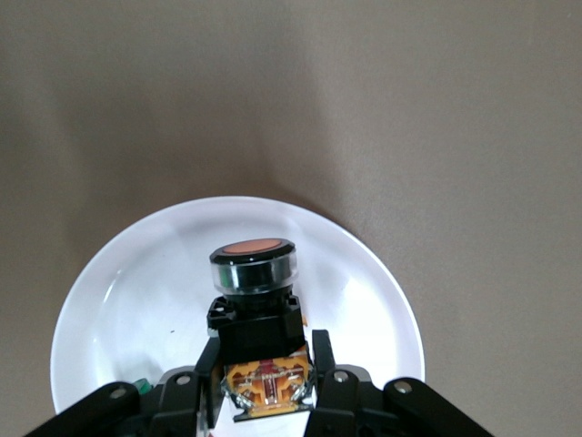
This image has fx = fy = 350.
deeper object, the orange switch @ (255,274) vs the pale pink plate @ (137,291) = the pale pink plate
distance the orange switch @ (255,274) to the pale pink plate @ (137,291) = 8.3 cm
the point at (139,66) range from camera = 17.2 cm
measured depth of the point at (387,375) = 18.4 cm
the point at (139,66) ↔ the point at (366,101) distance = 11.3 cm
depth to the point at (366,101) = 17.5 cm
